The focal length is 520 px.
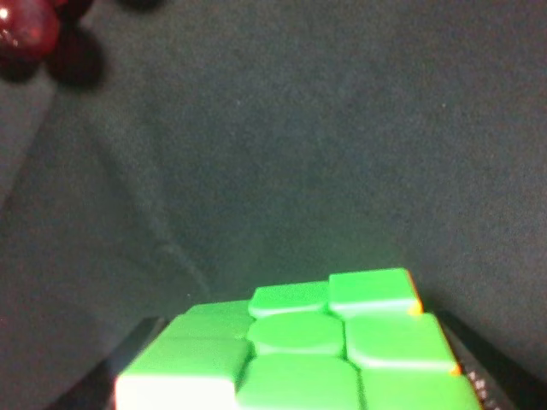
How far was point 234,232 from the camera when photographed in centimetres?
15.6

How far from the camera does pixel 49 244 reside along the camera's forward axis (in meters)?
0.16

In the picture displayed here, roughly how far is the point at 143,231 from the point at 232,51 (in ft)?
0.20

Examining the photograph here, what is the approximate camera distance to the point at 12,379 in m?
0.16

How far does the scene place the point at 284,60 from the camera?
5.88 inches

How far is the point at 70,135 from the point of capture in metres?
0.15

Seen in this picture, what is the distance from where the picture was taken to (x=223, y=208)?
0.15 meters

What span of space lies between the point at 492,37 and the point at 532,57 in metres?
0.01

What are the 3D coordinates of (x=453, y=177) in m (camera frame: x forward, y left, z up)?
(0.151, -0.051, 0.008)

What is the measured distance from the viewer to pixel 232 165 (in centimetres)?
15.3

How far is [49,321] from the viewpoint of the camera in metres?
0.16

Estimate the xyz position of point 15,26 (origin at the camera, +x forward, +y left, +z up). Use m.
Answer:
(0.132, 0.065, 0.045)

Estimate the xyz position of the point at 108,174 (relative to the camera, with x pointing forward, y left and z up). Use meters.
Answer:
(0.156, 0.049, 0.009)

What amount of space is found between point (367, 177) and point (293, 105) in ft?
0.10

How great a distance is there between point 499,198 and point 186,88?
96 millimetres

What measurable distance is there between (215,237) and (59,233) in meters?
0.05

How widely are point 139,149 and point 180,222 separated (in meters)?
0.03

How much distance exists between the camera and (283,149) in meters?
0.15
